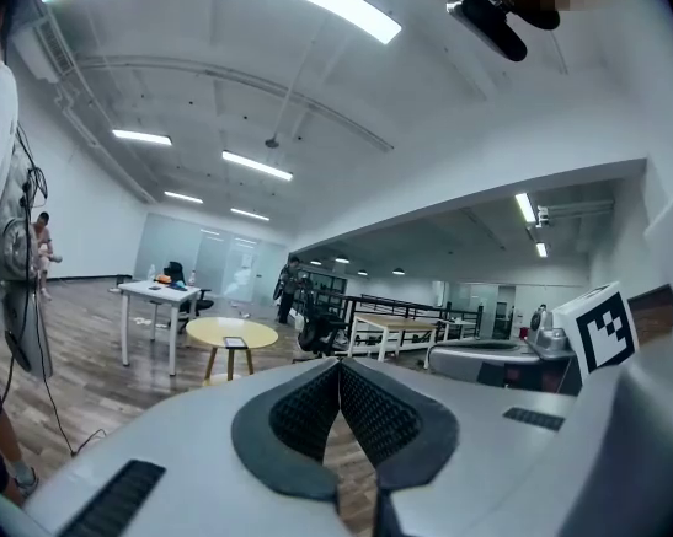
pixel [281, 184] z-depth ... 5.02 m
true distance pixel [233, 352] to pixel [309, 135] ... 3.54 m
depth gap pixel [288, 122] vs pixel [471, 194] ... 1.22 m
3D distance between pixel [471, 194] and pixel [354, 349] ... 2.75 m
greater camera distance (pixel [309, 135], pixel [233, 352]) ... pixel [309, 135]
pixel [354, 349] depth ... 2.99 m
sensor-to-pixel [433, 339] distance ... 2.86 m
